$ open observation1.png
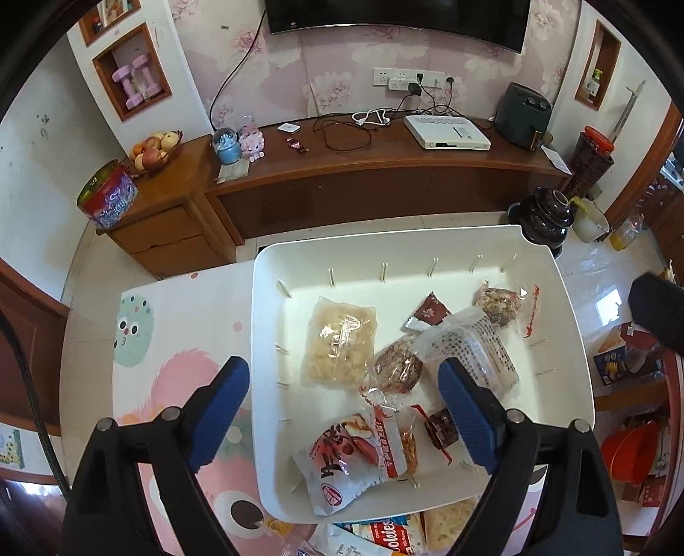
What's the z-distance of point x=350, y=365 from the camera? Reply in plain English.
Measured from the camera, point x=350, y=365 is 24.4 centimetres away.
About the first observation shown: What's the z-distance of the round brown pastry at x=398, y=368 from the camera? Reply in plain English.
The camera sees the round brown pastry at x=398, y=368 at a depth of 24.0 centimetres.
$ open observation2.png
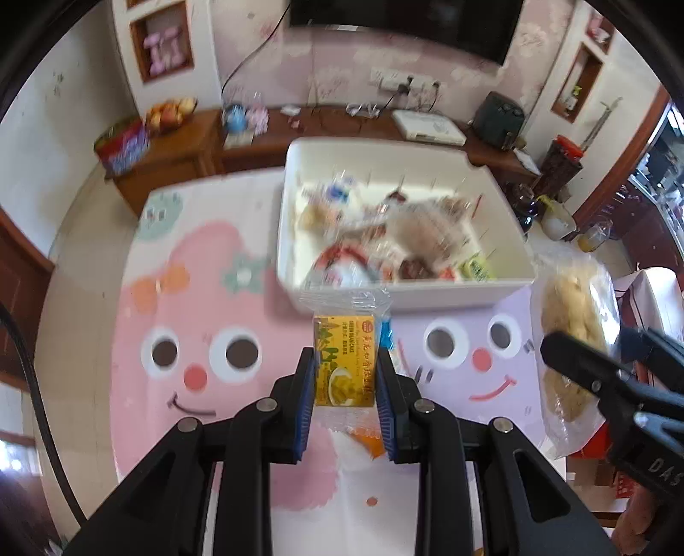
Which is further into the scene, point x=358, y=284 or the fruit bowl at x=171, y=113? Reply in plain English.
Out of point x=358, y=284 and the fruit bowl at x=171, y=113, the one further from the camera is the fruit bowl at x=171, y=113.
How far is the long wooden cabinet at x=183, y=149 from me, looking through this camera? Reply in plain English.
Relative to the camera, the long wooden cabinet at x=183, y=149 sits at a depth of 74.3 centimetres.
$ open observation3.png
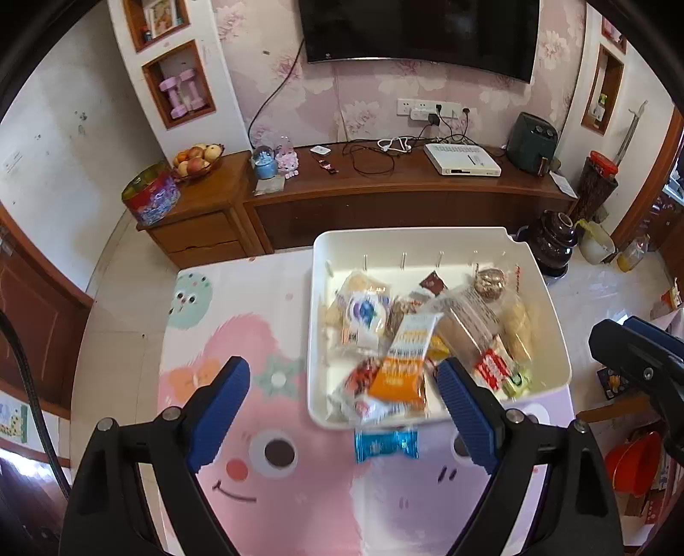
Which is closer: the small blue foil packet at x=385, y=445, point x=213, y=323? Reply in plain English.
Checking the small blue foil packet at x=385, y=445 against point x=213, y=323, the one with less depth is the small blue foil packet at x=385, y=445.
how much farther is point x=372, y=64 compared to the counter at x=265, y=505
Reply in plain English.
With the counter at x=265, y=505 set to zero depth, point x=372, y=64 sits at 57.5 centimetres.
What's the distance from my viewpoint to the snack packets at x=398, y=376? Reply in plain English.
The snack packets at x=398, y=376 have a depth from the camera of 24.0 centimetres.
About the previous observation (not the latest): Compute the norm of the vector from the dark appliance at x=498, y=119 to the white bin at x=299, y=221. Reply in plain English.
The straight-line distance between the dark appliance at x=498, y=119 and the white bin at x=299, y=221 is 130.8 centimetres.
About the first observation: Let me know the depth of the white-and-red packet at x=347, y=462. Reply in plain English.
Relative to the camera, the white-and-red packet at x=347, y=462 sits at a depth of 17.7 centimetres.
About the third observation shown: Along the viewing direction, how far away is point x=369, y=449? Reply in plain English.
Seen from the camera, point x=369, y=449 lies at a depth of 26.7 centimetres.
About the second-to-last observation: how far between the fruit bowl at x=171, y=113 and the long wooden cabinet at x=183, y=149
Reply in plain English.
Measured point to point, the fruit bowl at x=171, y=113 and the long wooden cabinet at x=183, y=149 are 22.9 centimetres apart.
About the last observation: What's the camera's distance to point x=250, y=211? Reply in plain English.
The photo places point x=250, y=211 at a depth of 104.7 centimetres.
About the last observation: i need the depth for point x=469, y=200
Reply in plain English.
The distance from the camera to point x=469, y=200 is 104.7 centimetres.
